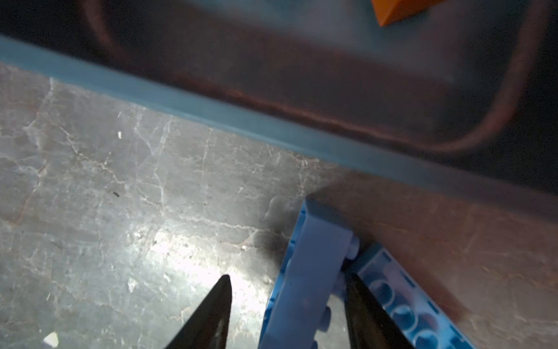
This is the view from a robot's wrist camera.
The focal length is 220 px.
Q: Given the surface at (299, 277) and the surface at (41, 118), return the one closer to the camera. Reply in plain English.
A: The surface at (299, 277).
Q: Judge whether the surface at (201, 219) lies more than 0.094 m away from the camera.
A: yes
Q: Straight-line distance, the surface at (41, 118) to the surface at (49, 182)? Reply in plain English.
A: They're about 0.034 m apart.
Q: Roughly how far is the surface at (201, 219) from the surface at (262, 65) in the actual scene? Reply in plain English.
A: Best guess: 0.083 m.
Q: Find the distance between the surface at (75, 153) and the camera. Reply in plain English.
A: Depth: 0.124 m.
